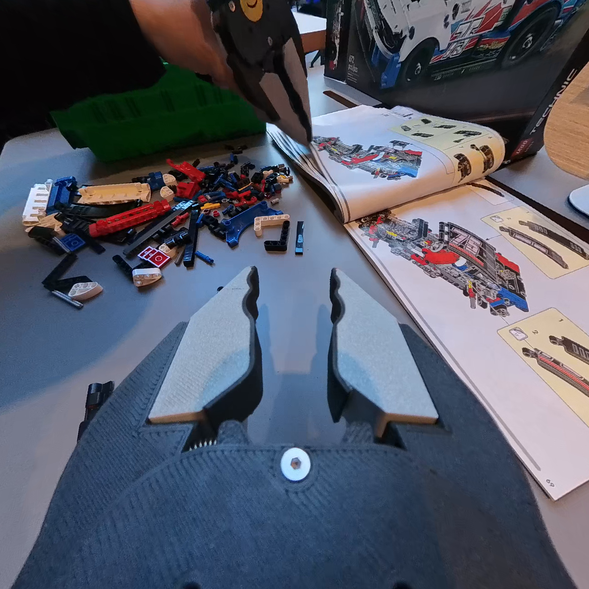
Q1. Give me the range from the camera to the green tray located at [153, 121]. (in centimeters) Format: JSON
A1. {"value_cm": 35.4}

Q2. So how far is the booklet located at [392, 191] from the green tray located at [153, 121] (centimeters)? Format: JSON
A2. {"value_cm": 34.8}

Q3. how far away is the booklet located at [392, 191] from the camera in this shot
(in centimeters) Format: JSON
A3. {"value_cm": 26.0}

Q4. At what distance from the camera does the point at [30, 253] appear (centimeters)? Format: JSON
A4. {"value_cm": 27.5}

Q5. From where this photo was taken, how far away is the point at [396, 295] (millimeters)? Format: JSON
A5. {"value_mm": 216}

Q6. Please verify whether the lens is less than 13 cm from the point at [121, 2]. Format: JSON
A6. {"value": false}

